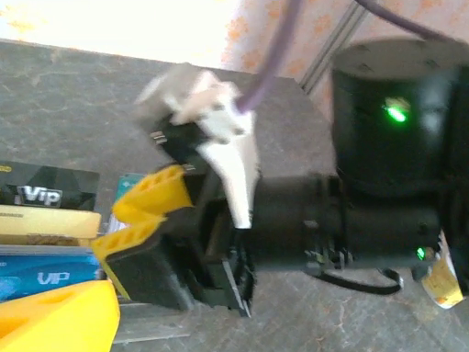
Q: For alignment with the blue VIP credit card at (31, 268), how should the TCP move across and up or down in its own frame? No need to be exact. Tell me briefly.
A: Shift 21 centimeters to the left and 13 centimeters down.
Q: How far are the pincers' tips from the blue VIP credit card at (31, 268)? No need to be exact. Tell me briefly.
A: 28 centimeters away.
